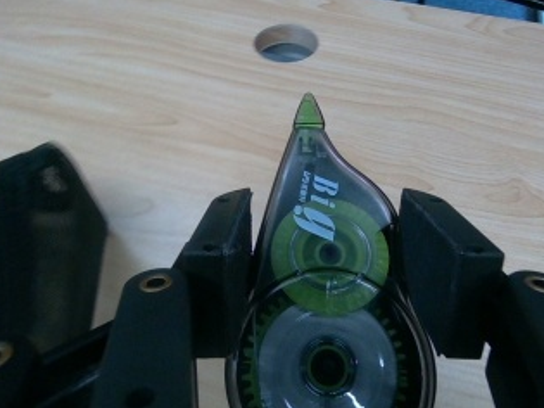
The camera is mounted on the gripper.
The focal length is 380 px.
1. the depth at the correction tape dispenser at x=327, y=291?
7.9 cm
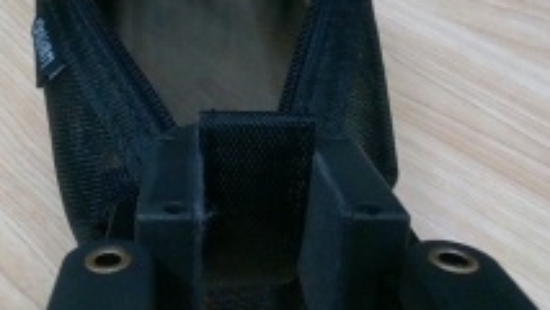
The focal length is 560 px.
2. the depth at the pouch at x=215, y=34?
23.7 cm
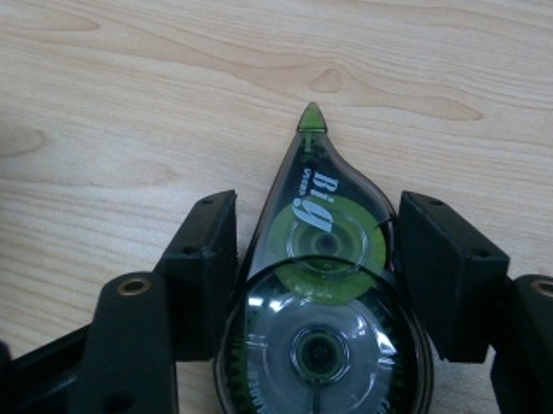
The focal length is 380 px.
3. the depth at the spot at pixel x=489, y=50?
15.5 cm
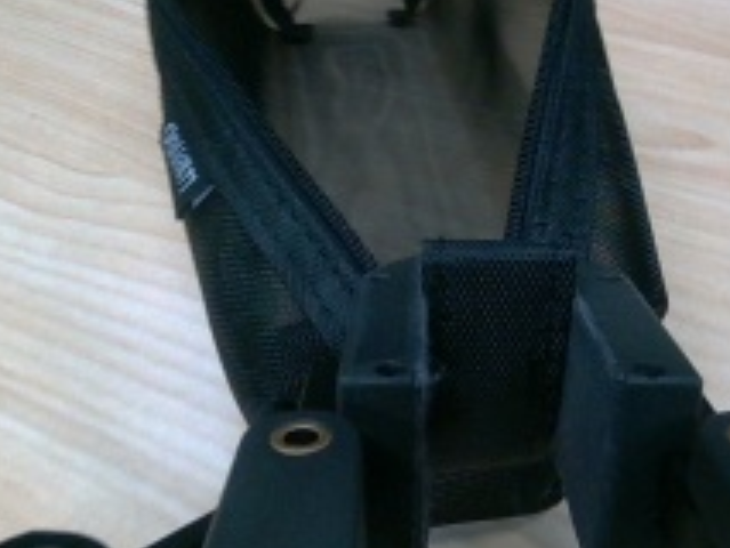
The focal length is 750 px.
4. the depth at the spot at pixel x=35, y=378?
18.1 cm
